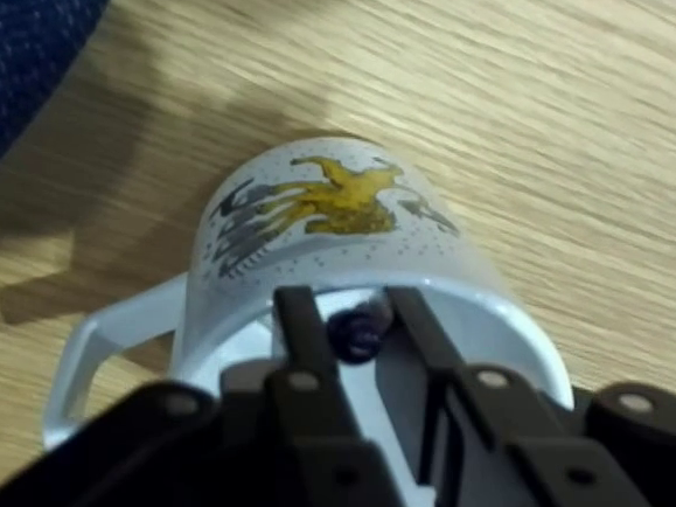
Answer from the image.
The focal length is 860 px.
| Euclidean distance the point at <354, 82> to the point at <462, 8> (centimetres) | 3.5 |
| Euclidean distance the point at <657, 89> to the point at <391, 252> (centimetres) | 12.8 |
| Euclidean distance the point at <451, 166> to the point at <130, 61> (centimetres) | 10.4 |
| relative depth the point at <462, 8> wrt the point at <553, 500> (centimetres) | 14.9 |
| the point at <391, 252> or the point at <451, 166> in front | point at <391, 252> |
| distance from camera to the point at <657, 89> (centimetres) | 27.1 |
